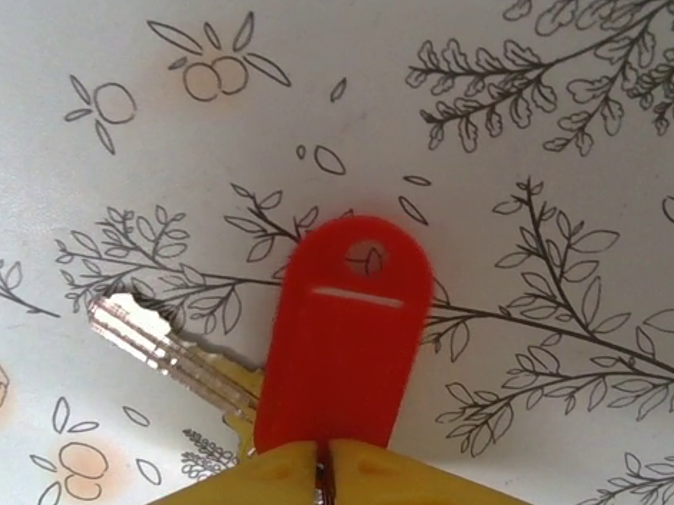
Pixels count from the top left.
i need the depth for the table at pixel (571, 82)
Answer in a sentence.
The table at pixel (571, 82) lies at roughly 7.5 cm from the camera.
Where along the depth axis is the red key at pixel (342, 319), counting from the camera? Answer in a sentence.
The depth of the red key at pixel (342, 319) is 8.3 cm.
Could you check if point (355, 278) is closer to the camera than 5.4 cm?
no
